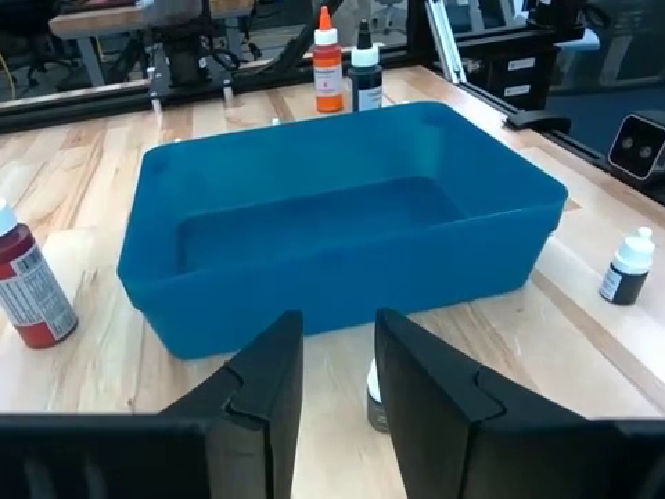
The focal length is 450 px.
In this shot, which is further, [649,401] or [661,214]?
[661,214]

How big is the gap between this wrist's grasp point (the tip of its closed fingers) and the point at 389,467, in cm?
12.9

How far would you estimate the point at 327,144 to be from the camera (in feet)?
1.30

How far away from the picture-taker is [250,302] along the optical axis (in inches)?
9.54

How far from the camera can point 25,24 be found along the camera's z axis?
12.348ft

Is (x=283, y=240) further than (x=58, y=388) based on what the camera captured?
Yes

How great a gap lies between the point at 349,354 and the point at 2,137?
0.64 metres

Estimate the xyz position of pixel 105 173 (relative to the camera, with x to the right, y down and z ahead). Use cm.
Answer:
(-25.5, -8.5, 48.6)

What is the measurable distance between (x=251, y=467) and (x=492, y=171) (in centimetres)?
31.4

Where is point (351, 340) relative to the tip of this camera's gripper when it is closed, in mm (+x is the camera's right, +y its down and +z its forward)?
(8, 35, 162)

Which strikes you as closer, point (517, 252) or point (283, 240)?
point (517, 252)

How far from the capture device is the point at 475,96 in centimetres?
60.3

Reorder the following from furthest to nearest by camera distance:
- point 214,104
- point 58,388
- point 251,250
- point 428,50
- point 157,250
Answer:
1. point 428,50
2. point 214,104
3. point 251,250
4. point 157,250
5. point 58,388

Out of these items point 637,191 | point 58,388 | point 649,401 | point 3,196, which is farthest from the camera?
point 3,196

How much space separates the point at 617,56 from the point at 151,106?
1495 millimetres

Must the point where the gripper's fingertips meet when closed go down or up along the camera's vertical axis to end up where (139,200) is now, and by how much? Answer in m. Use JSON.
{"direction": "up", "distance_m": 0.053}

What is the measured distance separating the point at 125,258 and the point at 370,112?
0.805ft

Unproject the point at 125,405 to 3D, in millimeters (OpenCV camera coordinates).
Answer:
(-115, 87, 239)

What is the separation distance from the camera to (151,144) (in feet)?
1.79

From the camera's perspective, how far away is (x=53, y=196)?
0.45 metres

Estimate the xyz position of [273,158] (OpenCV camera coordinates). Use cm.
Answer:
(-5.2, -7.9, 38.9)

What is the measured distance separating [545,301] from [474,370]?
0.24 metres

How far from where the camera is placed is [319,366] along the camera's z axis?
0.842 feet

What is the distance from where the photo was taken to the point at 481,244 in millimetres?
258

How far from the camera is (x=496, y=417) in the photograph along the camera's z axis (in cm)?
5.9

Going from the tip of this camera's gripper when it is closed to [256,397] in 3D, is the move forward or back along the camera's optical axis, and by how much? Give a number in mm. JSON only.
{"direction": "back", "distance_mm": 46}
